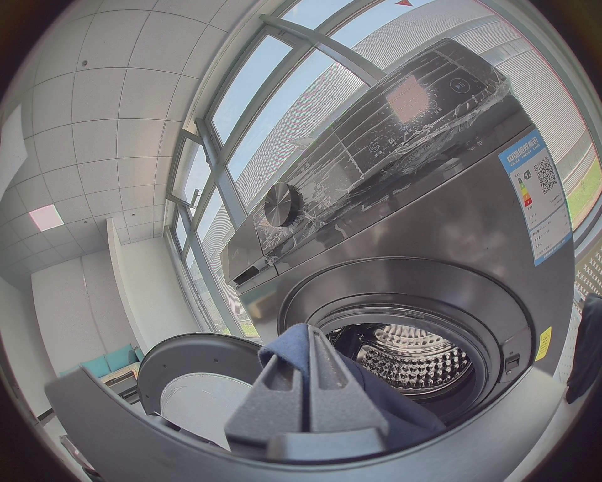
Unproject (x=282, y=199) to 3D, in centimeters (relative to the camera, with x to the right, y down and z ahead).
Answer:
(-2.4, -5.3, 20.5)

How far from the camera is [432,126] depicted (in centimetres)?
9.4

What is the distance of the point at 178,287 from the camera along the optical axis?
3013 mm

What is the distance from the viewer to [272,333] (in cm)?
34.1

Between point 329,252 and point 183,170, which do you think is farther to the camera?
point 183,170

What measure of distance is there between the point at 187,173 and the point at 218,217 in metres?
1.08

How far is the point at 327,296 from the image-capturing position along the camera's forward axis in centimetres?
22.6

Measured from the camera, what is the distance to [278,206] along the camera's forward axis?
21.0cm

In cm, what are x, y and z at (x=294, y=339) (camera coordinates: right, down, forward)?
(-0.3, 4.9, 7.3)

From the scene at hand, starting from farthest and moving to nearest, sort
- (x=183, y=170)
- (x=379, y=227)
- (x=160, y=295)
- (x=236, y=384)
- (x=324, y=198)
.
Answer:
1. (x=160, y=295)
2. (x=183, y=170)
3. (x=236, y=384)
4. (x=324, y=198)
5. (x=379, y=227)

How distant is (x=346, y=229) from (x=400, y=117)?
0.12 metres

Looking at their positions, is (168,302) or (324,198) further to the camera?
(168,302)

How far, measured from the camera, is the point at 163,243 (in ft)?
10.46

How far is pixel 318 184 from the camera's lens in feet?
0.59

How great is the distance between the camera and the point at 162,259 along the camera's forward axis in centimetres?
302.6

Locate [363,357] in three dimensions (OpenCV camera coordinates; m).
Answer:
(0.226, 0.427, 0.490)

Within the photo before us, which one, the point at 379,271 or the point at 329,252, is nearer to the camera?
the point at 379,271

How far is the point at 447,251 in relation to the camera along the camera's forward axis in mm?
119

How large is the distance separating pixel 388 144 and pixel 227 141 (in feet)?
6.10

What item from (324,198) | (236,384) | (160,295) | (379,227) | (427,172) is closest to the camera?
(427,172)

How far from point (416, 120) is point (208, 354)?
472 millimetres

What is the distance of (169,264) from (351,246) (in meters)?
4.30

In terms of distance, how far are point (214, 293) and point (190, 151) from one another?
7.101ft
